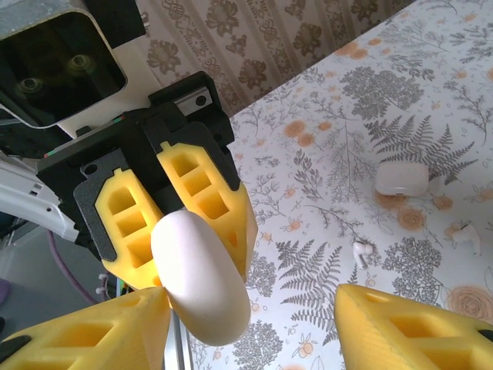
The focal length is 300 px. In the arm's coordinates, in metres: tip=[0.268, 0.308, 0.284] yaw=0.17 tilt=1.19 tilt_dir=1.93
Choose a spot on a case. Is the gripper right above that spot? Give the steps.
Case: pixel (202, 281)
Going straight down, the gripper lands at: (252, 299)
Gap right in the picture ≈ -0.007 m
Gap up in the picture ≈ 0.000 m
Picture right, in the arm's axes = (cos(yaw), sin(yaw)) = (cos(0.17), sin(0.17)) = (0.986, 0.169)
Picture up, in the arm's axes = (-sin(yaw), cos(yaw)) = (-0.169, 0.986)
Move = gap right × picture right + gap up × picture up = -0.007 × (0.986, 0.169) + 0.000 × (-0.169, 0.986) = (-0.007, -0.001) m
New position = tip + move = (0.268, 0.308) + (-0.007, -0.001) = (0.261, 0.307) m
Length of the move = √((-0.007)² + (-0.001)²) = 0.007 m
Lined up (within 0.02 m)? 0.007 < 0.02, so yes
